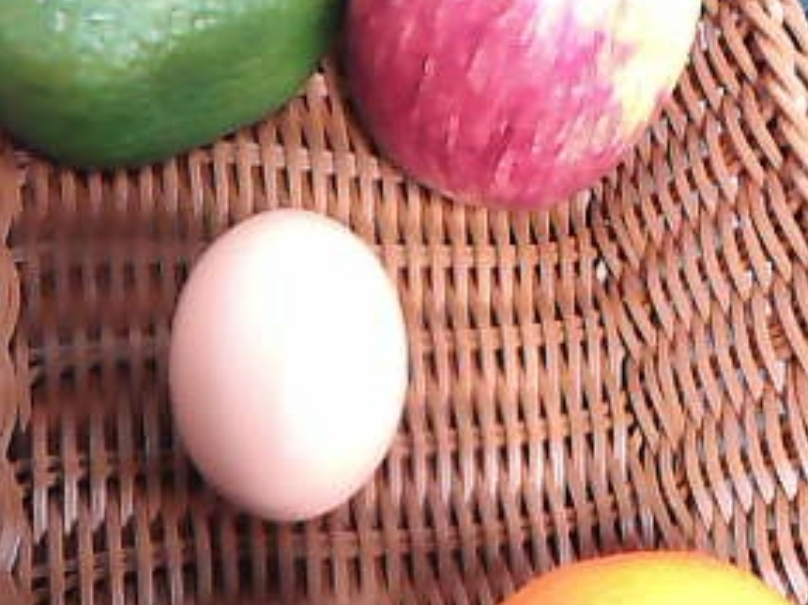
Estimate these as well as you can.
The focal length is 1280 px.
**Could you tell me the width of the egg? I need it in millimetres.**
About 42 millimeters

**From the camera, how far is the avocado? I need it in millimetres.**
About 230 millimeters

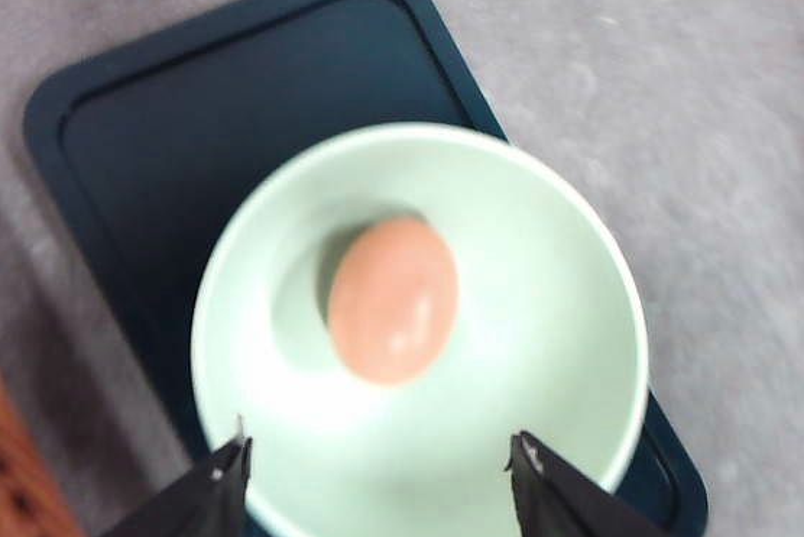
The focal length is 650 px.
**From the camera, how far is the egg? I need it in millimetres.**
About 224 millimeters

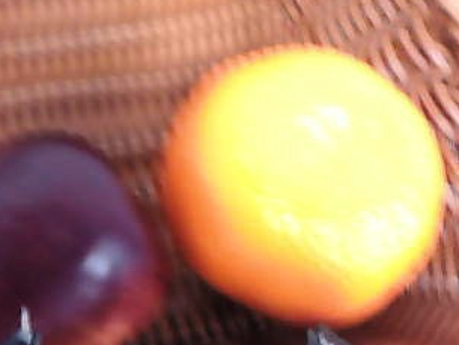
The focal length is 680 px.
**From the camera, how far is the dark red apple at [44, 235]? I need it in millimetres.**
About 155 millimeters

